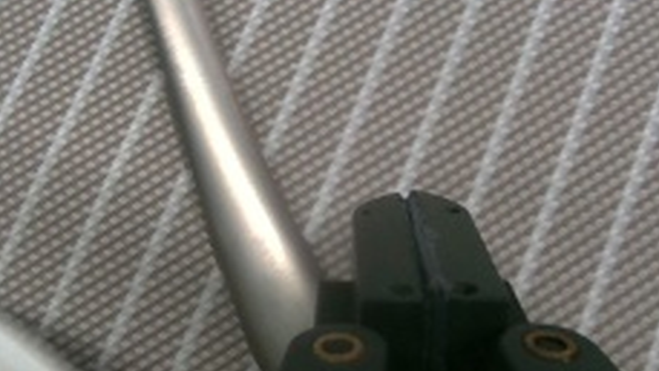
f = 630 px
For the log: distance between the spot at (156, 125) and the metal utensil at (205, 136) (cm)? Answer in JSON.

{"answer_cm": 1.1}

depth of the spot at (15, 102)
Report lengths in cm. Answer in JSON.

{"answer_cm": 12.3}

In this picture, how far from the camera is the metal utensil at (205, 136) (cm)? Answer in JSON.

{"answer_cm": 11.7}

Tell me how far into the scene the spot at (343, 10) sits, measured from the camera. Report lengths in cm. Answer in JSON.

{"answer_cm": 12.2}

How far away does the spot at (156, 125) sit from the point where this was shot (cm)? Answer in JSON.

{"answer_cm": 12.0}

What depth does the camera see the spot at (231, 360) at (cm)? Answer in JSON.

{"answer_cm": 11.1}

